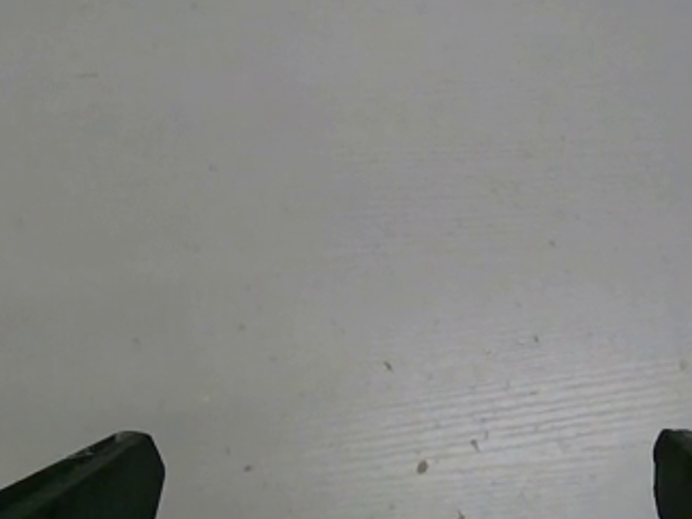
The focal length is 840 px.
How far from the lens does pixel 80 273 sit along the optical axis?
37.7 cm

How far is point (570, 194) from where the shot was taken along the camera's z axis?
0.41 metres

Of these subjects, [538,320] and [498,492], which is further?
[538,320]

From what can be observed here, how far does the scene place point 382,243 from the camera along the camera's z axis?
0.39 m

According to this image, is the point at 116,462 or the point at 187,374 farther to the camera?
the point at 187,374

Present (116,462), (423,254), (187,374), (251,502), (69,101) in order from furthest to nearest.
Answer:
1. (69,101)
2. (423,254)
3. (187,374)
4. (251,502)
5. (116,462)

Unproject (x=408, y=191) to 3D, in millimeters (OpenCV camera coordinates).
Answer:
(30, -31, 403)

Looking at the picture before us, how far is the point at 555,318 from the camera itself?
371mm

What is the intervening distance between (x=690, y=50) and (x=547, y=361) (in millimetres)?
210

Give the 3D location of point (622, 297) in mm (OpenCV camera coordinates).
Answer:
(128, 17, 377)

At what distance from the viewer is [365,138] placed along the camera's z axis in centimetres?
41.8

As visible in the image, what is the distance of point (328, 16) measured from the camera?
1.501 ft

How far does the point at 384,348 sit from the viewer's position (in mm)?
362

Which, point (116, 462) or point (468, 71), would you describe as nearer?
point (116, 462)

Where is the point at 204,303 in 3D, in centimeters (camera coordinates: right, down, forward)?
(-6.0, 2.0, 37.1)

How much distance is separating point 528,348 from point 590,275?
0.05 m

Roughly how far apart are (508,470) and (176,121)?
22.8 cm

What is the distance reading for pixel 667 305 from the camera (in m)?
0.38

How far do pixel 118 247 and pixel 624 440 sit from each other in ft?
0.78

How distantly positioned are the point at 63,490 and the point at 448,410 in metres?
0.25

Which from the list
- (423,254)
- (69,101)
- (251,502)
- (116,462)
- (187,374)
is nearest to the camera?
(116,462)

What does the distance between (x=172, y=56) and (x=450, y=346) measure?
205 millimetres

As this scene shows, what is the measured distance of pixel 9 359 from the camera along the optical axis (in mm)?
357
